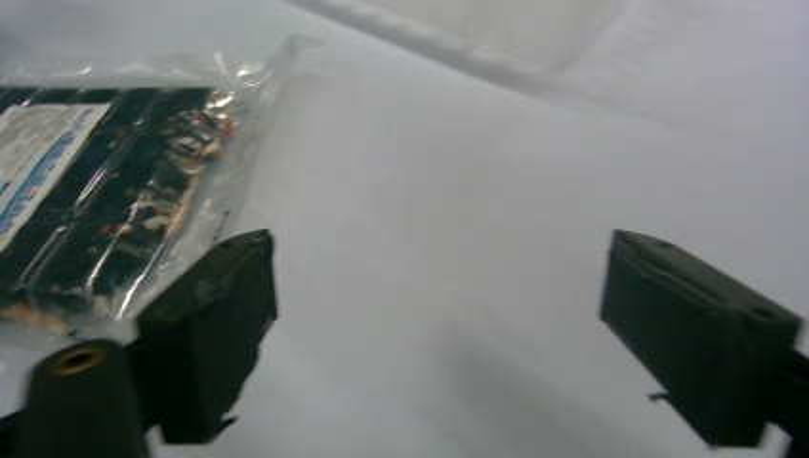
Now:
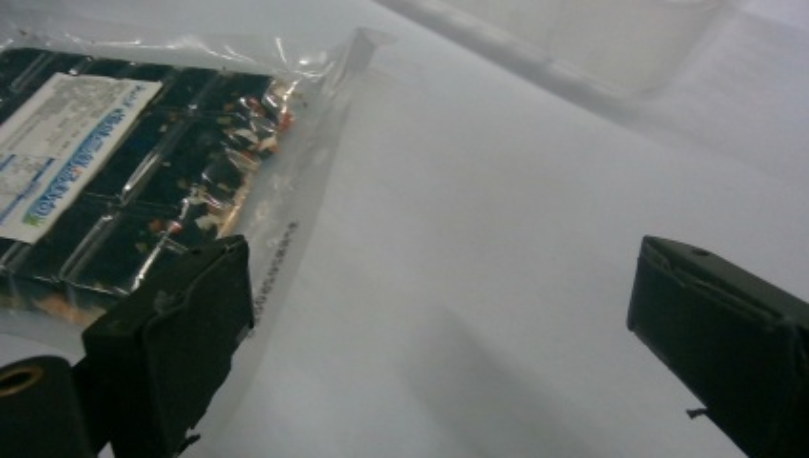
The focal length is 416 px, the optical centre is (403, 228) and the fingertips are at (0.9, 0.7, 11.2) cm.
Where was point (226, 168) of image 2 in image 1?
[171, 174]
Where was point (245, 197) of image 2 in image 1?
[190, 198]
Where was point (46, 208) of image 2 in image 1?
[5, 227]
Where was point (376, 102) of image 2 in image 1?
[309, 101]
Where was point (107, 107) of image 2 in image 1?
[59, 131]
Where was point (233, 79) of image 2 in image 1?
[175, 94]
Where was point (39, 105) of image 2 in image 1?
out of view
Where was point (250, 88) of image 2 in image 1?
[191, 100]
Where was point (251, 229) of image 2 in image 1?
[196, 225]
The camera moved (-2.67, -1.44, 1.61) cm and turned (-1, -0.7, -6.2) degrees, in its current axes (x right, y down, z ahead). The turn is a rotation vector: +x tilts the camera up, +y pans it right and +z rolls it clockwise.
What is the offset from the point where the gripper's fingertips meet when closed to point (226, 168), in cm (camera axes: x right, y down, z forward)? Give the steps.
In image 1: (171, 174)
Lens distortion: small
Corrected for the turn = (171, 174) rotated by (1, 0.7, 6.2) degrees = (184, 143)
Disparity in x = 184 - 226 = -42 px
Pixels from centre = 184 - 403 = -219 px
Depth = (focal length * move right - pixels from centre * move ahead) / disparity = (416 * (-2.67) - (-219) * 1.61) / (-42) = (-1110.72 - (-352.59)) / (-42) = -758.13 / (-42) = 18.1 cm
Right of the camera = (x - centre x) * depth / focal length = (226 - 403) * 18.1 / 416 = -7.7 cm
Down from the camera = (y - centre y) * depth / focal length = (168 - 228) * 18.1 / 416 = -2.6 cm
From the fingertips = (right, down, depth) - fingertips = (-7.7, -2.6, 18.1) - (0.9, 0.7, 11.2) = (-8.6, -3.3, 6.9) cm
Between the fingers? no
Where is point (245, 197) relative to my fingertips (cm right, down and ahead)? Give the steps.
In image 1: (190, 198)
Lens distortion: small
Corrected for the turn = (190, 198) rotated by (1, 0.7, 6.2) degrees = (201, 168)
Disparity in x = 201 - 245 = -44 px
Pixels from centre = 201 - 403 = -202 px
Depth = (focal length * move right - pixels from centre * move ahead) / disparity = (416 * (-2.67) - (-202) * 1.61) / (-44) = (-1110.72 - (-325.22)) / (-44) = -785.5 / (-44) = 17.9 cm
Right of the camera = (x - centre x) * depth / focal length = (245 - 403) * 17.9 / 416 = -6.8 cm
Down from the camera = (y - centre y) * depth / focal length = (197 - 228) * 17.9 / 416 = -1.3 cm
From the fingertips = (right, down, depth) - fingertips = (-6.8, -1.3, 17.9) - (0.9, 0.7, 11.2) = (-7.7, -2.0, 6.7) cm
Between the fingers? no
